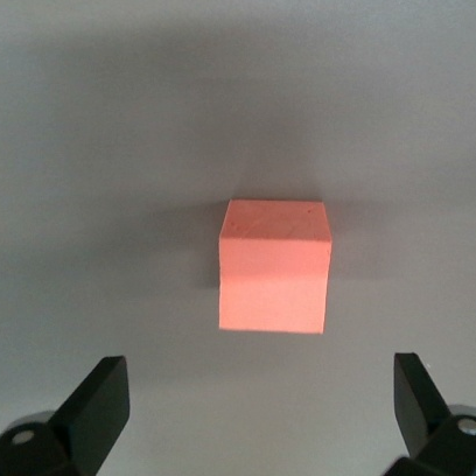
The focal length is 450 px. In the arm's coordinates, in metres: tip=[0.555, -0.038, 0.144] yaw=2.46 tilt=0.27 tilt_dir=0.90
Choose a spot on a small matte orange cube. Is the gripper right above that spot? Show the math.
Small matte orange cube: pixel (273, 264)
Spot straight below the gripper: (269, 239)
Gap right in the image ≈ 0.002 m
Gap up in the image ≈ -0.012 m
Image right, in the arm's axes = (cos(yaw), sin(yaw)) = (cos(2.46), sin(2.46)) = (-0.777, 0.630)
Image up, in the arm's axes = (-sin(yaw), cos(yaw)) = (-0.630, -0.777)
Move = gap right * image right + gap up * image up = 0.002 * (-0.777, 0.630) + (-0.012) * (-0.630, -0.777) = (0.006, 0.011) m
New position = tip + move = (0.555, -0.038) + (0.006, 0.011) = (0.561, -0.027) m
Length of the move = sqrt(0.006^2 + 0.011^2) = 0.013 m
Lined up (within 0.02 m)? 0.013 < 0.02, so yes
